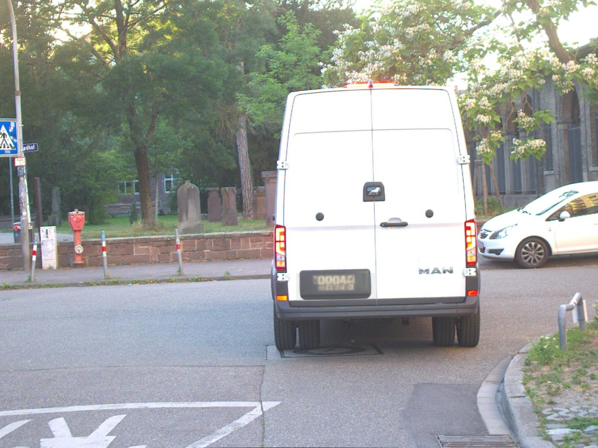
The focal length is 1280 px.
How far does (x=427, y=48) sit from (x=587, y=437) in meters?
18.2

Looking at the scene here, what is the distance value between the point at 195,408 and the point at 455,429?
2.12m

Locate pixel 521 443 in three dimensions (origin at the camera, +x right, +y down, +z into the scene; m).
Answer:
(1.46, 1.43, 8.40)

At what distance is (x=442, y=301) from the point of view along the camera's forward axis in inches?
461

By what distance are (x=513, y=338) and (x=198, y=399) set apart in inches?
196

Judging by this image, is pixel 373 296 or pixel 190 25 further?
pixel 190 25

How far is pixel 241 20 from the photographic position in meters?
51.8

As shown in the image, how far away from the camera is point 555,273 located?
23.3 m

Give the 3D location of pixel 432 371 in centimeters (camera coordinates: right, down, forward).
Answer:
(122, 133, 1166)

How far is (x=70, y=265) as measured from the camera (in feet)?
93.3

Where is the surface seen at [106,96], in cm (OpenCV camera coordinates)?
(-666, -440, 4425)

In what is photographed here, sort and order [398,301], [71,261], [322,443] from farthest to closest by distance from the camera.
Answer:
[71,261]
[398,301]
[322,443]

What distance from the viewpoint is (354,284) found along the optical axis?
11786 mm

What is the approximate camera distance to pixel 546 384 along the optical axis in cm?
1002

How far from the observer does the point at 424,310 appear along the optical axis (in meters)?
11.7

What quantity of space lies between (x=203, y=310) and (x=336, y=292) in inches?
270

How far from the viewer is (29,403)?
33.9 ft

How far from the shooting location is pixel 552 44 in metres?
29.9

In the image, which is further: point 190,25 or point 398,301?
point 190,25

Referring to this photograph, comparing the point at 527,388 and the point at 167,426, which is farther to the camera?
the point at 527,388

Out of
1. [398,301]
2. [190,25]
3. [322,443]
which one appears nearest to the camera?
[322,443]

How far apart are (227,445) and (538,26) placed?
19152 mm

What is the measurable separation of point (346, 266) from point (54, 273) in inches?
606
